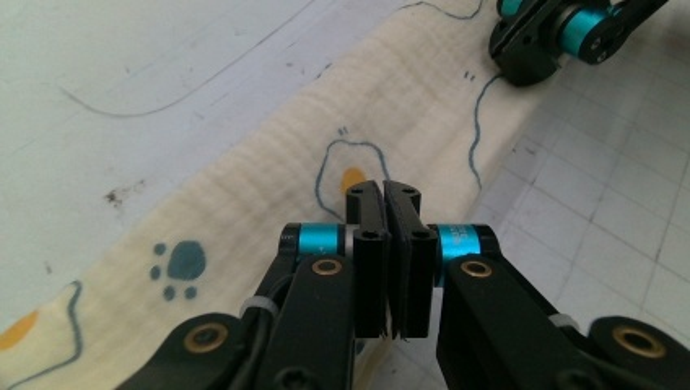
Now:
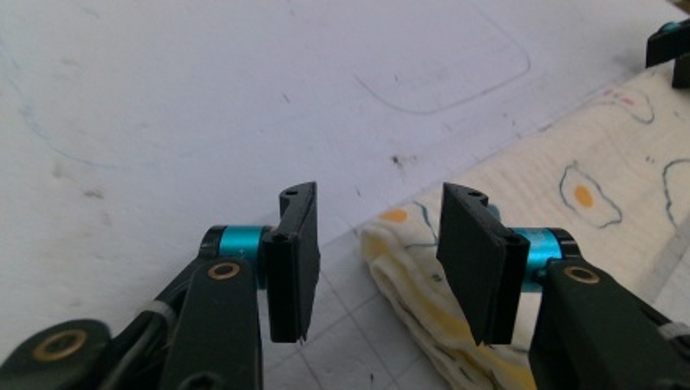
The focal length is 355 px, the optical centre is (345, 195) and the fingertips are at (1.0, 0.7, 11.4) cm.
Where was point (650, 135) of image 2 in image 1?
[476, 35]
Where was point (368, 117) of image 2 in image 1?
[77, 147]
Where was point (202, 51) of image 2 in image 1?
out of view
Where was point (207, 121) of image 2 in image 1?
out of view
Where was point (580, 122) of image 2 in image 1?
[360, 53]
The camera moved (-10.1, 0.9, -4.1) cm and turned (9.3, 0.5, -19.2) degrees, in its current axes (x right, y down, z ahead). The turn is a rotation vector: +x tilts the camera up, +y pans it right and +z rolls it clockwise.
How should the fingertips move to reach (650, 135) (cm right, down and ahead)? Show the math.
Same point in image 1: (476, 35)
Lens distortion: small
With the camera's turn undone = (476, 35) rotated by (-9.3, -0.5, 19.2) degrees = (500, 147)
Shift in x = 500 − 650 = -150 px
Pixels from centre = 500 − 345 = 155 px
Depth = (focal length × move right − pixels from centre × move ahead) / shift = (355 × (-10.1) − 155 × (-4.1)) / (-150) = (-3585.5 − (-635.5)) / (-150) = -2950 / (-150) = 19.7 cm
Right of the camera ≈ 17.1 cm
Down from the camera ≈ -3.3 cm
Offset = (right, down, depth) − fingertips = (17.1, -3.3, 19.7) − (1.0, 0.7, 11.4) = (16.1, -4.0, 8.3) cm
Between the fingers? no
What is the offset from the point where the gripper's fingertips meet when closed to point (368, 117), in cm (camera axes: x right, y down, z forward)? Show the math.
Same point in image 1: (77, 147)
Lens distortion: small
With the camera's turn undone = (77, 147) rotated by (-9.3, -0.5, 19.2) degrees = (100, 120)
Shift in x = 100 − 368 = -268 px
Pixels from centre = 100 − 345 = -245 px
Depth = (focal length × move right − pixels from centre × move ahead) / shift = (355 × (-10.1) − (-245) × (-4.1)) / (-268) = (-3585.5 − 1004.5) / (-268) = -4590 / (-268) = 17.1 cm
Right of the camera = (x − centre x) × depth / focal length = (368 − 345) × 17.1 / 355 = 1.1 cm
Down from the camera = (y − centre y) × depth / focal length = (117 − 195) × 17.1 / 355 = -3.8 cm
Offset = (right, down, depth) − fingertips = (1.1, -3.8, 17.1) − (1.0, 0.7, 11.4) = (0.1, -4.5, 5.7) cm
Between the fingers? no
